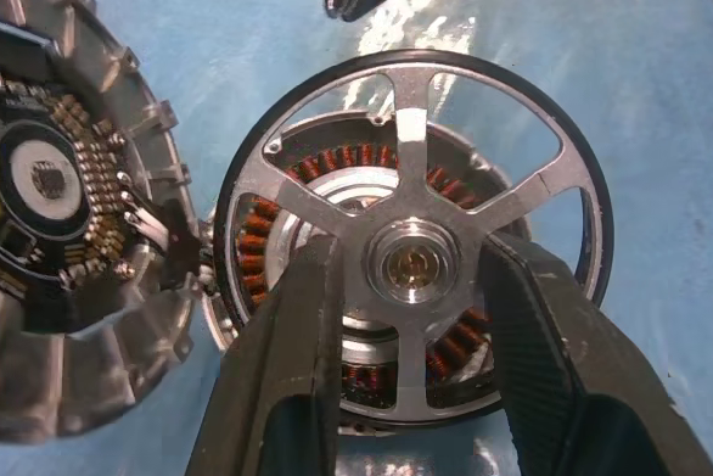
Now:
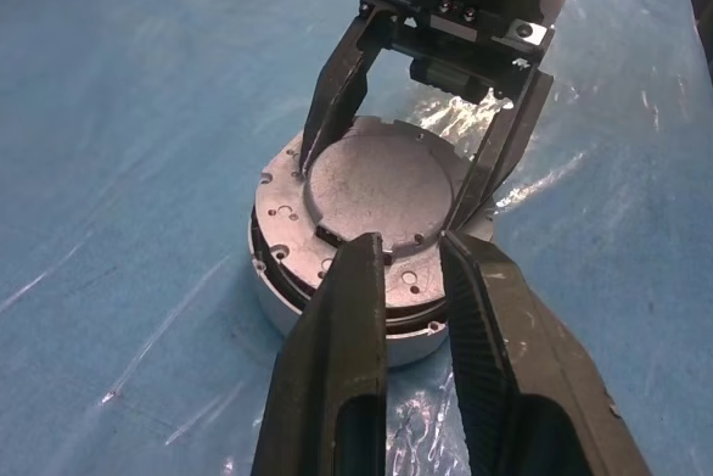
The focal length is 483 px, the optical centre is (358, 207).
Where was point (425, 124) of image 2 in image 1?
hidden
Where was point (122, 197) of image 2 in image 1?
hidden
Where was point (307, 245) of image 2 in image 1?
hidden
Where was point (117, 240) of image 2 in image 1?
hidden
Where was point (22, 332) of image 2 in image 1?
out of view
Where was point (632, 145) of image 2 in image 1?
[618, 28]
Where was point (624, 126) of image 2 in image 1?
[603, 6]
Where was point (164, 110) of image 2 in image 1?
hidden
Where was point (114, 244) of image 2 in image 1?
hidden
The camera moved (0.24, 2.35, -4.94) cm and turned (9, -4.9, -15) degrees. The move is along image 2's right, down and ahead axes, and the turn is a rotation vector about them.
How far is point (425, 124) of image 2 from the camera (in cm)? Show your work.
Match in image 1: hidden, so can't triangulate
Estimated depth: about 28.4 cm
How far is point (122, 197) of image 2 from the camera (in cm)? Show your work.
Match in image 1: hidden, so can't triangulate
Estimated depth: about 22.5 cm
